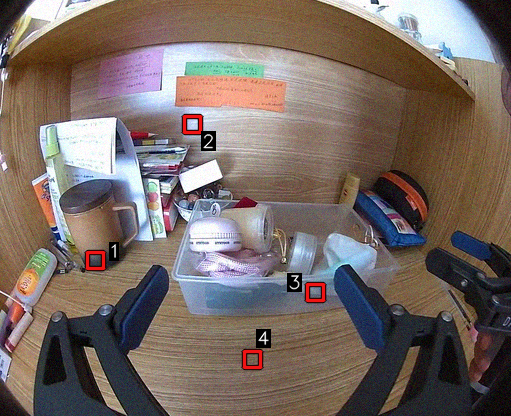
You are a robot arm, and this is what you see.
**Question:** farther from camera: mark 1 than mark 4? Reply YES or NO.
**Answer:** YES.

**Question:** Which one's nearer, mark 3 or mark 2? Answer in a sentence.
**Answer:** Mark 3 is the nearer one.

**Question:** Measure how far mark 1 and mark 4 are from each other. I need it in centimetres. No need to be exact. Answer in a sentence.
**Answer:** They're about 25cm apart.

